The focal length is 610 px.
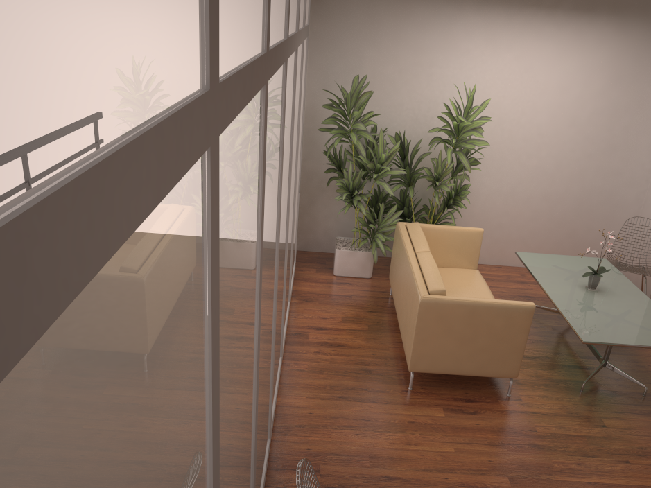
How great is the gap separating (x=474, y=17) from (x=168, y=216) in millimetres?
6275

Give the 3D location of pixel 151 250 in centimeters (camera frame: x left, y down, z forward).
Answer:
(22, 1, 79)

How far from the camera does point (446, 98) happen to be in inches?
265

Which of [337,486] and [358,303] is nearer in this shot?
[337,486]

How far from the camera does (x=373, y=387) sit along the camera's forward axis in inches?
185

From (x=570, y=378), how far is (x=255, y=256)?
3.82m

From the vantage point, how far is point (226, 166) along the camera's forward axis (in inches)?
54.5

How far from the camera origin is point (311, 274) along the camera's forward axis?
22.0 ft

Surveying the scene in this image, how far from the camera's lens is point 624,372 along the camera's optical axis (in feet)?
16.2

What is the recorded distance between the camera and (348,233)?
7279mm

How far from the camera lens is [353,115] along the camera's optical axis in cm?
606

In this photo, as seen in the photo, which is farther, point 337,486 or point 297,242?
point 297,242

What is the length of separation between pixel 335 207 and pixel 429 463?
381 cm

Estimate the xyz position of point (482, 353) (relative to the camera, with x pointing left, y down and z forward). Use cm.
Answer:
(-119, 83, 457)

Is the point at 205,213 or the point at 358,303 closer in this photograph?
the point at 205,213

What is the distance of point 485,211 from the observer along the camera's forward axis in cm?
717

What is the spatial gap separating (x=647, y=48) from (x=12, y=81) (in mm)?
7334

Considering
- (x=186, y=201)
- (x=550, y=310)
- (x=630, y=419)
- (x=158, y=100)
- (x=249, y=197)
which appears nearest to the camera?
(x=158, y=100)

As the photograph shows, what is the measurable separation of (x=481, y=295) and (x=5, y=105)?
5345 millimetres

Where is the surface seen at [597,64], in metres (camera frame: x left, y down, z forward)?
(-2.85, -1.88, 6.60)

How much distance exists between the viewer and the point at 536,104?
6.75 m

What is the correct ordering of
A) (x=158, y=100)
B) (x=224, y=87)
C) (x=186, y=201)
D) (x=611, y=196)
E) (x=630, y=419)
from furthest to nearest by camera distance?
1. (x=611, y=196)
2. (x=630, y=419)
3. (x=224, y=87)
4. (x=186, y=201)
5. (x=158, y=100)

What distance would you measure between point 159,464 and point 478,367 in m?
4.03
